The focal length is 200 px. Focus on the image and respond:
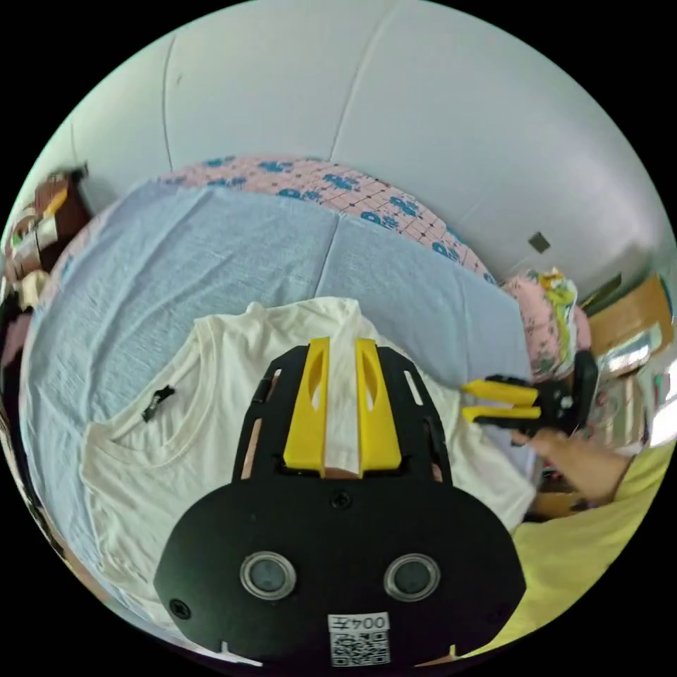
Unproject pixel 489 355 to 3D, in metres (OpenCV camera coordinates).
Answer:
(0.354, 0.027, 0.391)

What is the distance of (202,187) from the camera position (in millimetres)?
357

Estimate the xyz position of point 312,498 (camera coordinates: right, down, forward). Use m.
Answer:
(-0.008, 0.043, 0.046)

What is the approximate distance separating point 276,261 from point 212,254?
0.124 m

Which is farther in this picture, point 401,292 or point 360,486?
point 401,292

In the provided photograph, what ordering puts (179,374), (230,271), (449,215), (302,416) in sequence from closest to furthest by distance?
(302,416)
(179,374)
(230,271)
(449,215)

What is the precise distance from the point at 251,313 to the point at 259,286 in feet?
0.232

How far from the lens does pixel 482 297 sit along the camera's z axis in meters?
0.458

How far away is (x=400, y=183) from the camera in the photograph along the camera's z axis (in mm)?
626

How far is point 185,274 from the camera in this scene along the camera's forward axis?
0.270 metres

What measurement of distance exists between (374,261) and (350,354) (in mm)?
220

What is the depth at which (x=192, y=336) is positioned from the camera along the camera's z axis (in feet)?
0.786

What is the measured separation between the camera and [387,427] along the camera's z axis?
7.1cm

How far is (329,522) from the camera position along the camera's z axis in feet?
0.132

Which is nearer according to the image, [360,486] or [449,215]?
[360,486]

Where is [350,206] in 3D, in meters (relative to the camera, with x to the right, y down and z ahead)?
(0.028, -0.367, 0.456)

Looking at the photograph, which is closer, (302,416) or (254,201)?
(302,416)

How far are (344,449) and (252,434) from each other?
210mm

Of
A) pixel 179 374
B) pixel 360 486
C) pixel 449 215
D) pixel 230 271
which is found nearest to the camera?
pixel 360 486

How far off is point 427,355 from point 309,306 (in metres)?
0.223

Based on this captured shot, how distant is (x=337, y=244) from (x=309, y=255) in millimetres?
70

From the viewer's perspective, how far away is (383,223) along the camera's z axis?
1.523 feet

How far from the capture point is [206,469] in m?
0.188
